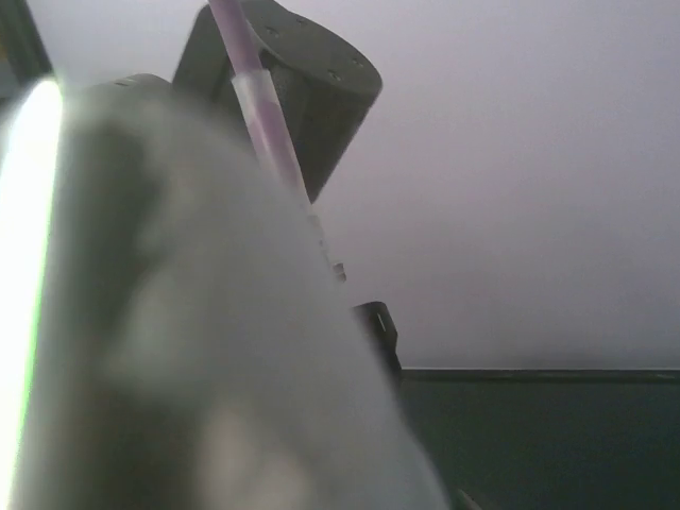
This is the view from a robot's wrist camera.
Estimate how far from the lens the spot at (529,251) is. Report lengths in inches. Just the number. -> 22.5
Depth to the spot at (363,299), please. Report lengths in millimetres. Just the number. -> 642
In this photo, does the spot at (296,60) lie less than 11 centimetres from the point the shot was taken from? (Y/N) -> N.
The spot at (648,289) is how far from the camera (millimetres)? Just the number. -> 572
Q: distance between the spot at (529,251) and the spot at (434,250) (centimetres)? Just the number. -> 11.6
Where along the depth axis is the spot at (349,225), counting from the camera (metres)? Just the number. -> 0.597
